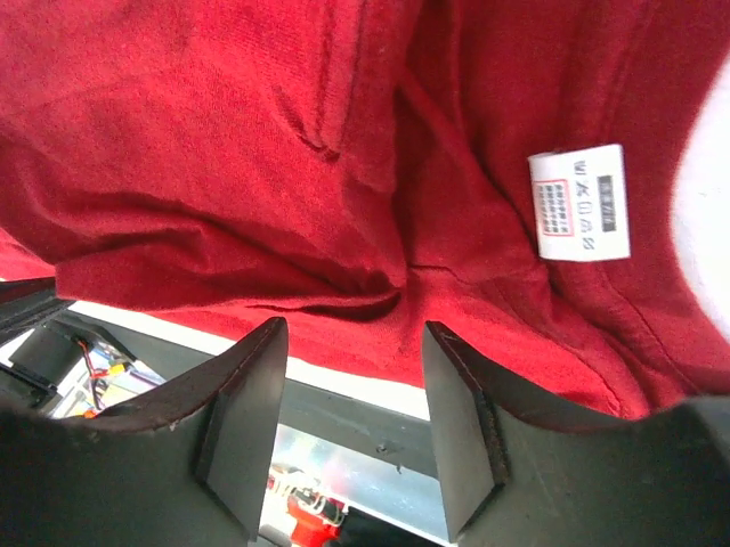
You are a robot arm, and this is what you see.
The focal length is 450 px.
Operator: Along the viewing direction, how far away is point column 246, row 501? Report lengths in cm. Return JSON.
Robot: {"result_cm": 9.6}
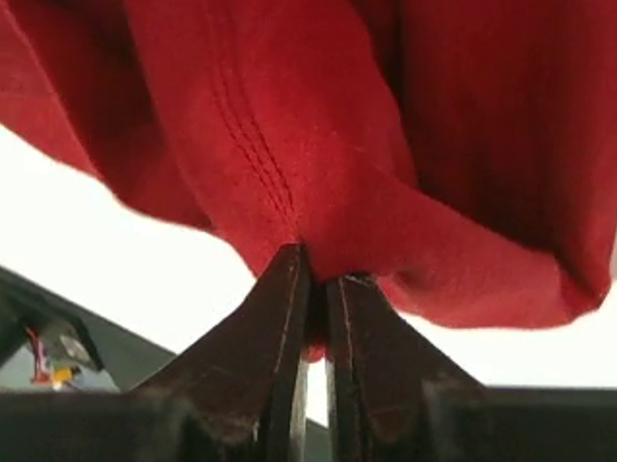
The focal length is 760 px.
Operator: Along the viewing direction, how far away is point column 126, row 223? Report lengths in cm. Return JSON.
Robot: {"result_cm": 43.0}
